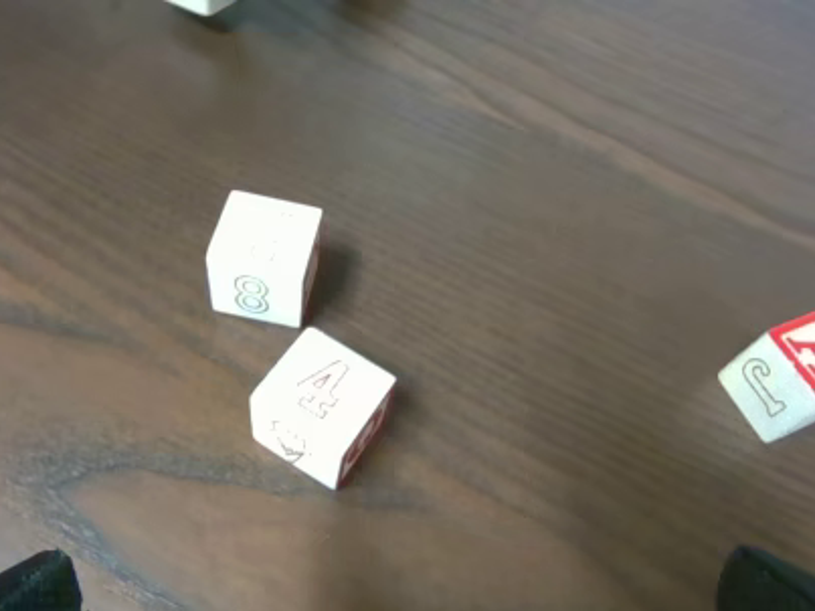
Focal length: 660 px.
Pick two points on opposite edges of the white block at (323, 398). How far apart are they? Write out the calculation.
True span ≈ 3.8 cm
Endpoints: (284, 459), (354, 352)
Span in the image = √((354 - 284)² + (459 - 352)²) = 128 px
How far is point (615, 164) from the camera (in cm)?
28.7
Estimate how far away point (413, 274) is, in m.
0.24
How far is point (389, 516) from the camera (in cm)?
19.4
